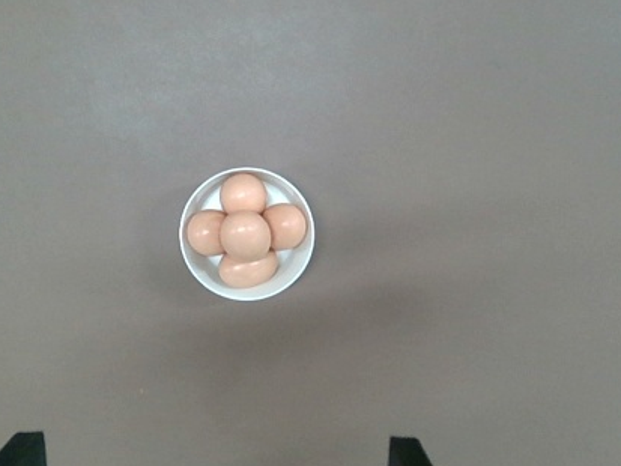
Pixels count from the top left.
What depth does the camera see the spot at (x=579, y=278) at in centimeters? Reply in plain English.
The scene depth at the spot at (x=579, y=278) is 59.3 cm.
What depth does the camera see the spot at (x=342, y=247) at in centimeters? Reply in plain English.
The scene depth at the spot at (x=342, y=247) is 56.6 cm.
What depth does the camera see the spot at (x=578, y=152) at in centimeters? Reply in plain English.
The scene depth at the spot at (x=578, y=152) is 57.5 cm.
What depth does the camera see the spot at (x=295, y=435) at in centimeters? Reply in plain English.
The scene depth at the spot at (x=295, y=435) is 59.2 cm.
